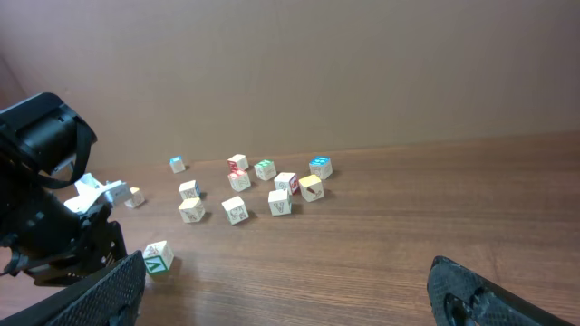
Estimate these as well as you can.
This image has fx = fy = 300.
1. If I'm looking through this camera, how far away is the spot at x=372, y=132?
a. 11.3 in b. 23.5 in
b
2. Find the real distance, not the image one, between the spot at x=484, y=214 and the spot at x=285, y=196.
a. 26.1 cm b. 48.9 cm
a
